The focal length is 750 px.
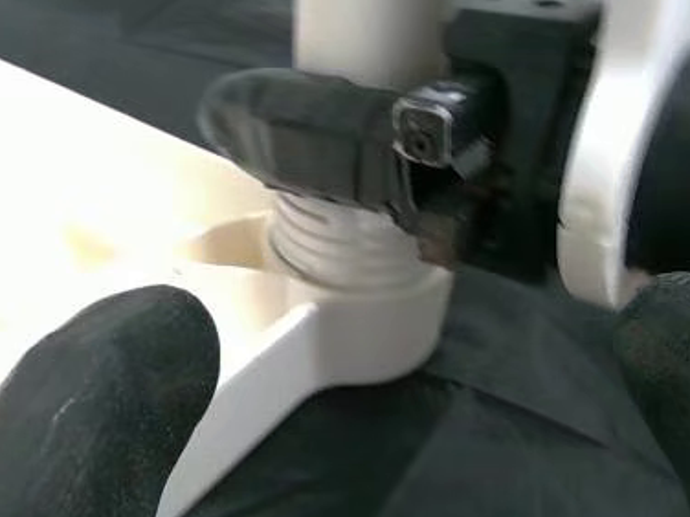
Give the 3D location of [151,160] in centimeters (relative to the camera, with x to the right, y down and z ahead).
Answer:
(-5.9, -3.0, 22.7)

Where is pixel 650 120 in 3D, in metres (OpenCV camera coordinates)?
(0.048, -0.022, 0.116)

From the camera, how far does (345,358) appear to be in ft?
0.636

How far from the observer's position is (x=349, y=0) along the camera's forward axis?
0.152 meters

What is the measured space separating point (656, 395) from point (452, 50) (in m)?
0.074

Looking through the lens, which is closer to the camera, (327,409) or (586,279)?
(586,279)

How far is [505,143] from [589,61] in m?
0.019

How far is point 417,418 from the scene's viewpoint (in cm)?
19.4

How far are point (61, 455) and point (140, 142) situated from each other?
17.9cm

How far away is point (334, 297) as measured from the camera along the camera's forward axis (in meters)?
0.182

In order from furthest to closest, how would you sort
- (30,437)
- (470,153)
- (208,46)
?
(208,46) → (470,153) → (30,437)

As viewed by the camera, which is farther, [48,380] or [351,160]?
[351,160]

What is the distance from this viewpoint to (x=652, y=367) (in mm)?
89

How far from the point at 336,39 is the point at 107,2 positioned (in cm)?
26.8

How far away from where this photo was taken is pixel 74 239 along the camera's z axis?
217 mm

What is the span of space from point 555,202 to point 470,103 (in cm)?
2.3

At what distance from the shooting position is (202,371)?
94mm

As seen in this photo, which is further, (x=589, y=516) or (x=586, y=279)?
(x=589, y=516)

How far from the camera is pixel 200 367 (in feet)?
0.307

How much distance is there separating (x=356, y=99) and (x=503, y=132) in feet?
0.095

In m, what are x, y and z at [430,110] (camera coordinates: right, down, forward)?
(0.013, -0.023, 0.119)

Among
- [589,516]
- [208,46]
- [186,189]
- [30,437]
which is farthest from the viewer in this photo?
[208,46]

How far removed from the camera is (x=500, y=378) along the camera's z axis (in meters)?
0.204
